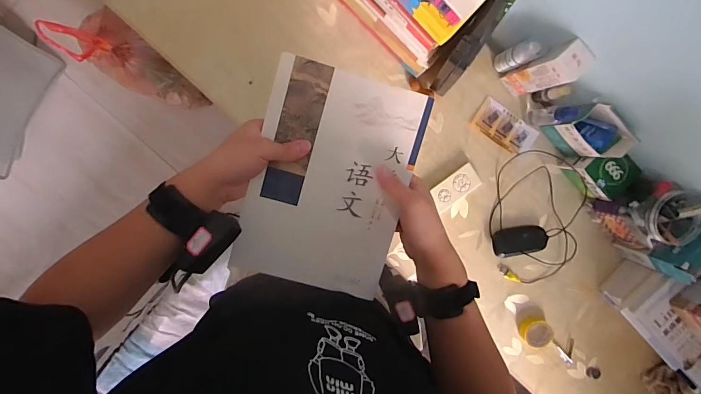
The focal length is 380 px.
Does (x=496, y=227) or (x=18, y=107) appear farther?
(x=18, y=107)

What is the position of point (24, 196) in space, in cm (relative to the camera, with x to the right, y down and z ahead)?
(-104.3, -0.2, 121.1)

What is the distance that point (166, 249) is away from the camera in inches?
15.17

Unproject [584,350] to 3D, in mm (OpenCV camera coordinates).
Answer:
(505, 332, 818)

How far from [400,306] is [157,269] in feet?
0.888

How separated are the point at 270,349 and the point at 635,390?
85.5 cm

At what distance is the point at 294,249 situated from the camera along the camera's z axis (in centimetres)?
45.9

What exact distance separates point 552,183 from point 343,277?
1.681 feet

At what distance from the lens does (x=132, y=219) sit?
0.376 metres

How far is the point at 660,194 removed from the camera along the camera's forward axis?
64.0 cm

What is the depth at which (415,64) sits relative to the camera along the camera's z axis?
25.52 inches

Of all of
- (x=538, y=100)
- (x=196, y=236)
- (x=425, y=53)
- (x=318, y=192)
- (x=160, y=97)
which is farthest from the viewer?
(x=160, y=97)

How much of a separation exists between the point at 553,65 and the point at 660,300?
49.5cm

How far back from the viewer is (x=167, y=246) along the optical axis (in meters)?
0.385

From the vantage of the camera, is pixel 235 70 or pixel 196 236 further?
pixel 235 70

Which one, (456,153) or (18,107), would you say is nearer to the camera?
(456,153)

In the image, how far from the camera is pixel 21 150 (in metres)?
1.213

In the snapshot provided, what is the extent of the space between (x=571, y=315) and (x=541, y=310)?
7.4 centimetres

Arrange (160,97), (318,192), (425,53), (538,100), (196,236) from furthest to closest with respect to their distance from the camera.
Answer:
(160,97) → (538,100) → (425,53) → (318,192) → (196,236)

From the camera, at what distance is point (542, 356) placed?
0.798 meters

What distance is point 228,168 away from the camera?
40.3 centimetres

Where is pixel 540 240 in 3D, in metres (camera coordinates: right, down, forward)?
(0.374, 0.085, 0.746)

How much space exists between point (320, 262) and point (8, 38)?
4.099ft
